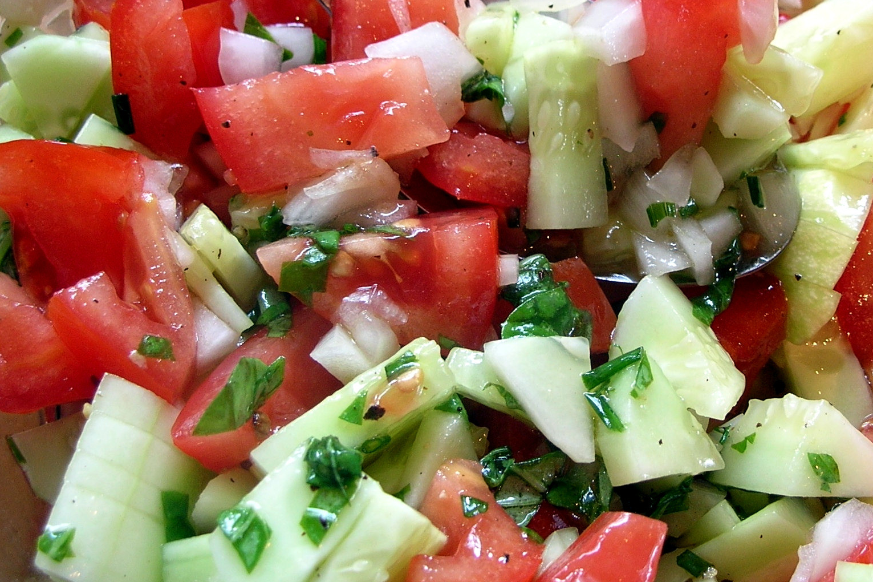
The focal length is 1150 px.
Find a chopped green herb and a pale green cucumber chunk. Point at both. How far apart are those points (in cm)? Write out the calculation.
Chopped green herb: pixel (242, 395), depth ≈ 13.9 cm
Pale green cucumber chunk: pixel (121, 498), depth ≈ 13.5 cm
Difference in the image plane ≈ 1.7 cm
Depth difference = 13.9 - 13.5 = 0.4 cm
Straight-line distance = √(difference in the image plane² + depth difference²) = √(1.7² + 0.4²) = 1.7 cm
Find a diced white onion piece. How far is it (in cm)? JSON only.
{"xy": [827, 551], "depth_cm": 14.6}
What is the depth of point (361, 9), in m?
0.164
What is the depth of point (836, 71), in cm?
17.6
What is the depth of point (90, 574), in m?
0.130
